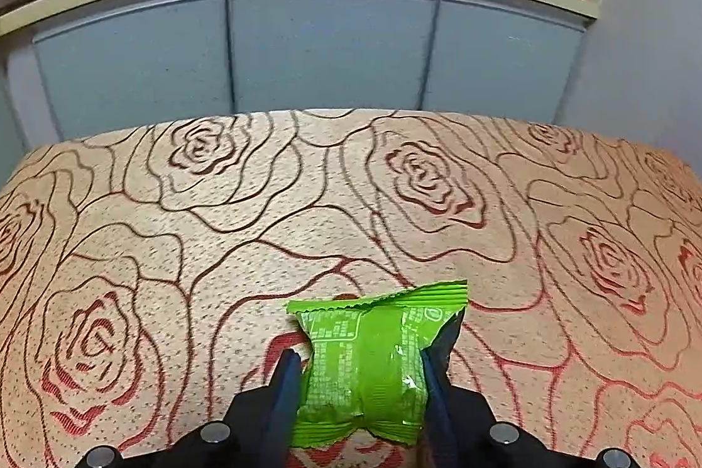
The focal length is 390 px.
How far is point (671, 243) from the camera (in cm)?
20.7
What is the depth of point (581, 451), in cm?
11.7
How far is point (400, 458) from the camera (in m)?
0.116
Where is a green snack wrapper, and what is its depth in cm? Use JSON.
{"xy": [364, 377], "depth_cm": 11.2}
